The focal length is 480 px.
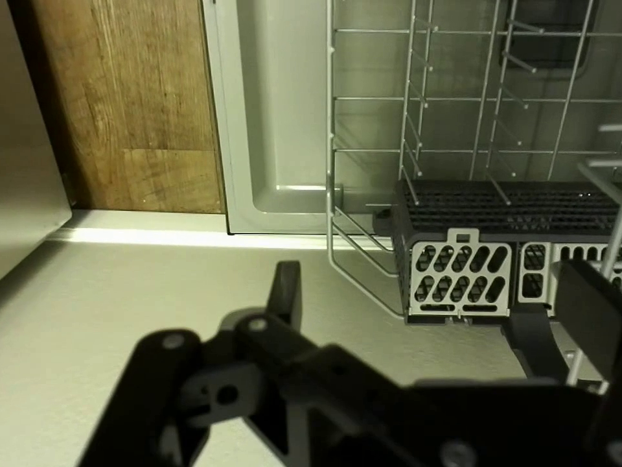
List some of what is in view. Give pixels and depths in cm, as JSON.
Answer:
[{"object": "dark cutlery basket", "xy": [459, 279], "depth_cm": 43.6}]

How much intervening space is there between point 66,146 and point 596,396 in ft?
3.11

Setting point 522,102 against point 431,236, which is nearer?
point 431,236

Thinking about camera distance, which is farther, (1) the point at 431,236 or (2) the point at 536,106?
(2) the point at 536,106

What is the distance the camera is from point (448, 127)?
57.2cm

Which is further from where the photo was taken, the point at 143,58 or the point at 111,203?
the point at 111,203

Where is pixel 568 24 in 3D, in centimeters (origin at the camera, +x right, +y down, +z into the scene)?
(27.8, -22.6, 49.5)

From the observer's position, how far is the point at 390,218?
55.7cm

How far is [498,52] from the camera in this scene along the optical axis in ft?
1.73

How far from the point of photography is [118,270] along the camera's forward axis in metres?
0.75

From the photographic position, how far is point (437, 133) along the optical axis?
57.7cm

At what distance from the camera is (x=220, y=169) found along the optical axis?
63.2 cm

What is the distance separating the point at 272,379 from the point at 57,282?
72.7 centimetres

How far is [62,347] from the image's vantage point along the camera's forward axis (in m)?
0.60

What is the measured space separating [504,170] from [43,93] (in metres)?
0.76

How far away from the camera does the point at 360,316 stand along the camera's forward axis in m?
0.60

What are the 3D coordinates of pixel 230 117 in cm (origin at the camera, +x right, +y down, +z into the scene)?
(-9.7, -14.2, 58.8)

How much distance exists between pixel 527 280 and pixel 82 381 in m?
0.49
